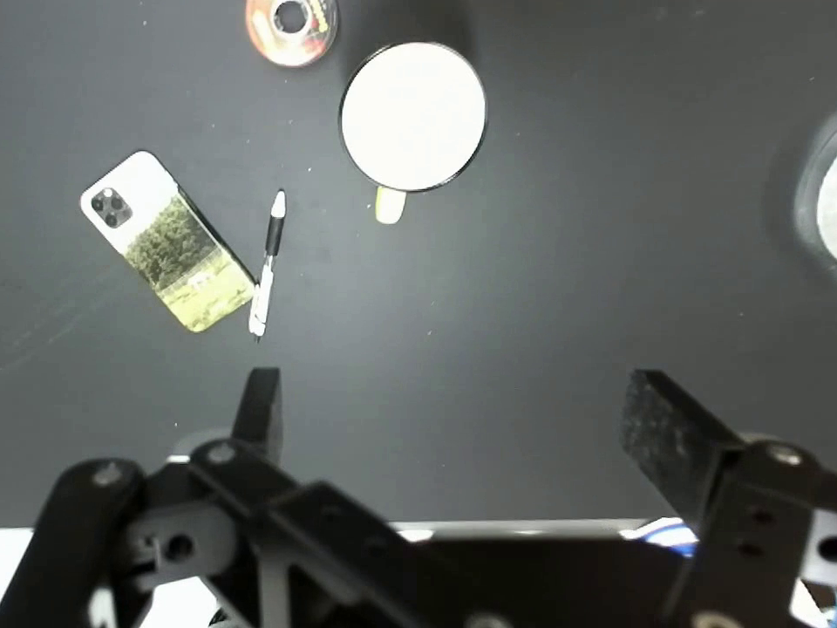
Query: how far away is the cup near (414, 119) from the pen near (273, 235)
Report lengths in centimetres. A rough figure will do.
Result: 17 cm
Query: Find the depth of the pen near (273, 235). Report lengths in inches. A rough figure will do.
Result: 21 in
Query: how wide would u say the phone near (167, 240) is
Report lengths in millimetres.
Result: 75 mm
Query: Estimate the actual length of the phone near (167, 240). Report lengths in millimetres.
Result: 150 mm
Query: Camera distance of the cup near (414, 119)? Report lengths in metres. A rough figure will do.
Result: 0.41 m
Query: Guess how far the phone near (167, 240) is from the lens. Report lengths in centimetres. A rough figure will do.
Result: 53 cm
